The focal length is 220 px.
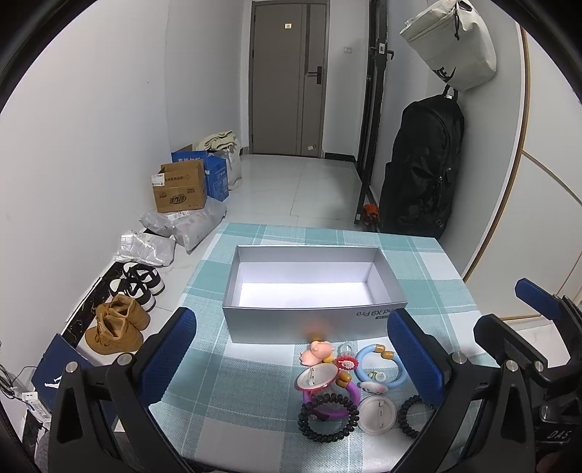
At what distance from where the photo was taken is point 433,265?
13.46 inches

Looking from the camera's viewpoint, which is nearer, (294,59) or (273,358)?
(273,358)

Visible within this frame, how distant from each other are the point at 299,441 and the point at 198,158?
133.3cm

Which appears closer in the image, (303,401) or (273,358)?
(303,401)

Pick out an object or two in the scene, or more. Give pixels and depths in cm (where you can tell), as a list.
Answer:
- light blue ring bracelet [380, 368]
- purple bracelet [355, 393]
- black backpack [422, 167]: 45.9 cm
- white round badge [378, 415]: 15.8 cm
- teal checked tablecloth [418, 262]: 34.9 cm
- door [287, 76]: 189.0 cm

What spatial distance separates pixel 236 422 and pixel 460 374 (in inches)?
7.39

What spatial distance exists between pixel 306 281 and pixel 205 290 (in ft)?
0.45

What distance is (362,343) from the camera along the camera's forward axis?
23.0cm

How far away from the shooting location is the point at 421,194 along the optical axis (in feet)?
1.63

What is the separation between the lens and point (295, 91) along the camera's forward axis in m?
1.99

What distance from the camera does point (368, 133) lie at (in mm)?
1855

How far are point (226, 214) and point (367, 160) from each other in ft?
2.81

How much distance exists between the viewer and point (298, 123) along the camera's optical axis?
221.1 centimetres

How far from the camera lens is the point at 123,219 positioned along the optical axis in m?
0.84

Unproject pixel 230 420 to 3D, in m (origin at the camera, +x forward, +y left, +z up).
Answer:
(0.155, 0.055, -0.158)

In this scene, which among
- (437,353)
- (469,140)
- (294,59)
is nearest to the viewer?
(437,353)

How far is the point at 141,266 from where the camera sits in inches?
31.67

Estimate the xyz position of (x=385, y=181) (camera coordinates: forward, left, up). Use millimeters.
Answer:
(660, -310, 217)
